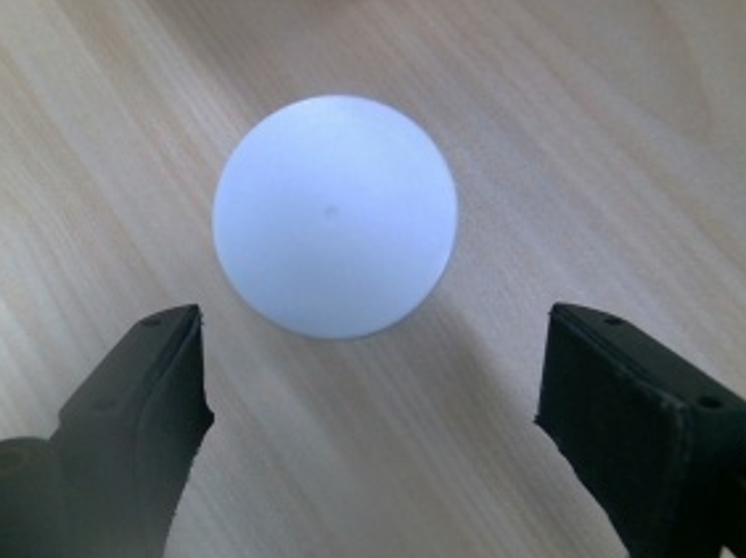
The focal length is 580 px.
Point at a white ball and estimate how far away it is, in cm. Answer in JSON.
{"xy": [337, 210], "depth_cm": 9.3}
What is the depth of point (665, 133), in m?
0.141
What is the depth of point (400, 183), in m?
0.093
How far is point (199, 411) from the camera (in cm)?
10.1
